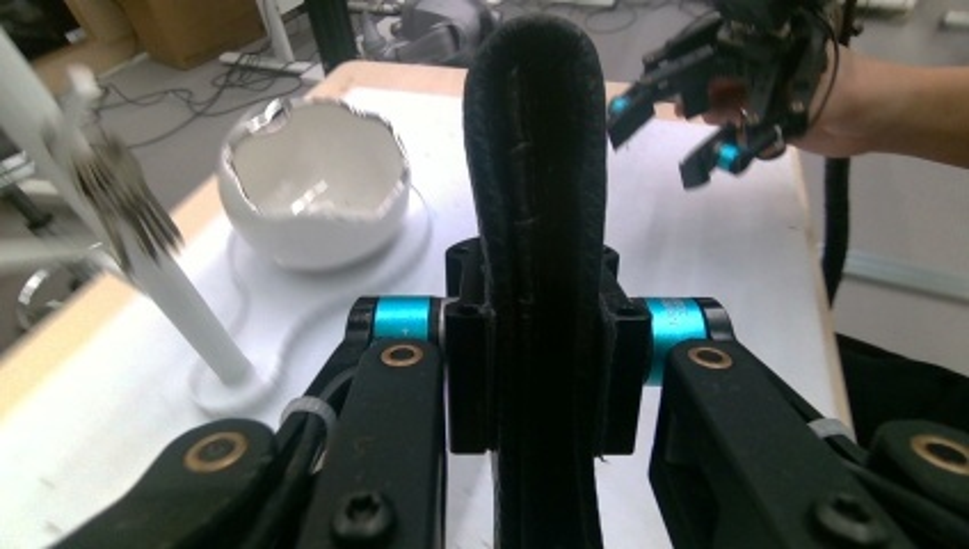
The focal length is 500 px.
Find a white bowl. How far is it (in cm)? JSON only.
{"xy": [314, 170], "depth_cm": 40.9}
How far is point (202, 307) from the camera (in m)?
0.280
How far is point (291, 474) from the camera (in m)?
0.062
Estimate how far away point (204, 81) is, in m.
2.137
